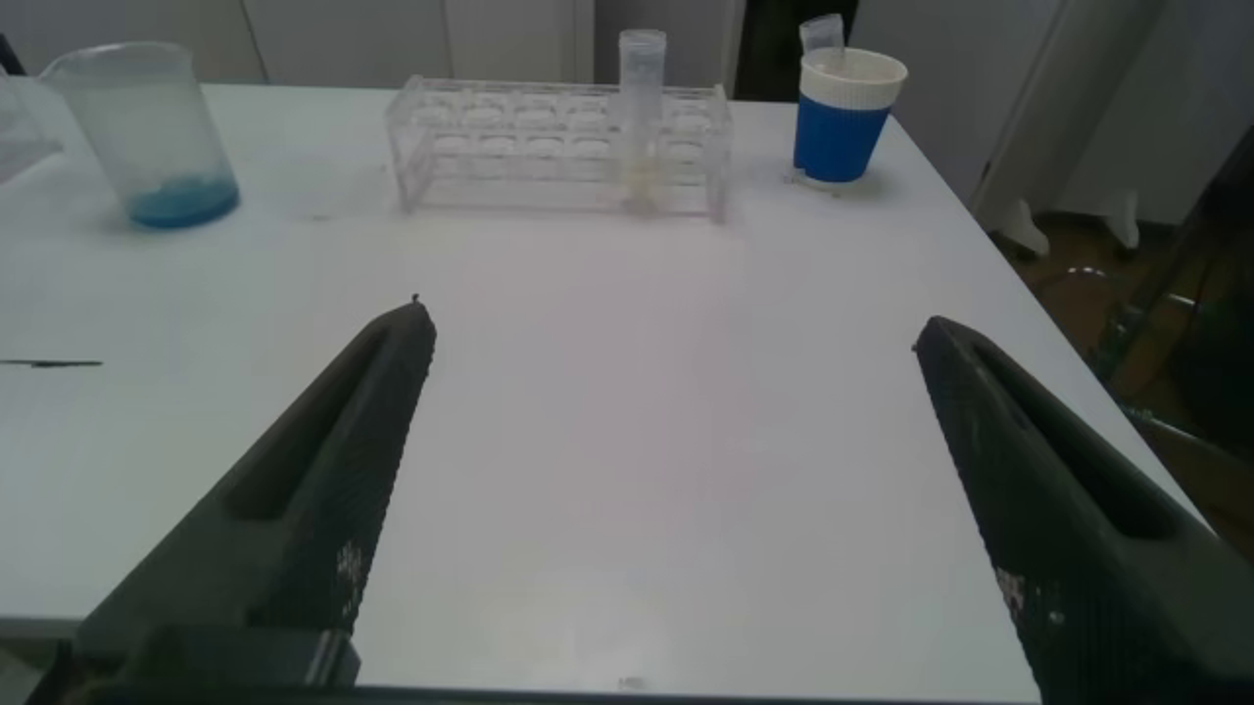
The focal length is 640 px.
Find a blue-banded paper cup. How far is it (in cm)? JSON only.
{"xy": [851, 87], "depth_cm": 45.3}
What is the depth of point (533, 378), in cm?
34.7
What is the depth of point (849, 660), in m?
0.24
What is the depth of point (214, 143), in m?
0.45
